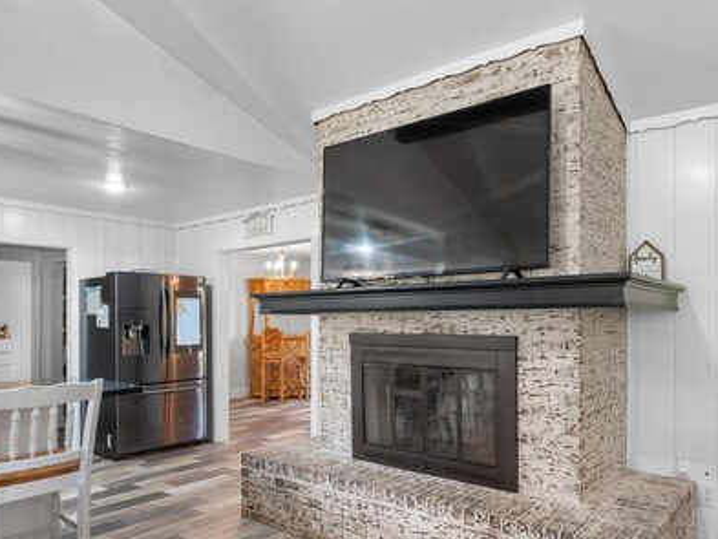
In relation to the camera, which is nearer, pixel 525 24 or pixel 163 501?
pixel 525 24

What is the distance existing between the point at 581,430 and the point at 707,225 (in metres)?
1.29

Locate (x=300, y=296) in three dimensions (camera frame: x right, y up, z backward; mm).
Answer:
(-323, -163, -3213)

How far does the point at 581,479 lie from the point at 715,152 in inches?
70.6

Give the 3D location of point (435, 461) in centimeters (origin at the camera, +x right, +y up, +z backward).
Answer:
(41, -101, -282)

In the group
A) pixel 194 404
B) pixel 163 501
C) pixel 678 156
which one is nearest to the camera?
pixel 678 156

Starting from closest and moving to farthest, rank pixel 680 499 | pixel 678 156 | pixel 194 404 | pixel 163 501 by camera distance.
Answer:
pixel 680 499 → pixel 678 156 → pixel 163 501 → pixel 194 404

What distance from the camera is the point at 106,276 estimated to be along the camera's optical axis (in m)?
5.38

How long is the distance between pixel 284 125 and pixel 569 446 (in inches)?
108

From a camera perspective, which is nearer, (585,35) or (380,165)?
(585,35)

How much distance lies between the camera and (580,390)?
235 cm

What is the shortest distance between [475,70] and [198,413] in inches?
170

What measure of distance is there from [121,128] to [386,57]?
60.1 inches

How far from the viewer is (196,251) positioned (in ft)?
20.6

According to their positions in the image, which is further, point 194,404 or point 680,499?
point 194,404

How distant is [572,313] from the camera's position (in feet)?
7.79

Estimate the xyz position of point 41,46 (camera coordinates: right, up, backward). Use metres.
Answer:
(-1.54, 1.08, -2.94)

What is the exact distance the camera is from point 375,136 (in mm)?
3158

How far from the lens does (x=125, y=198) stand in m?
5.28

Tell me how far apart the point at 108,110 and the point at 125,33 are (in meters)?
0.43

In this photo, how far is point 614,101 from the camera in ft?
9.26

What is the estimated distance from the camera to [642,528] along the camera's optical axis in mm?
2036

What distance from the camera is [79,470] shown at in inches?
102
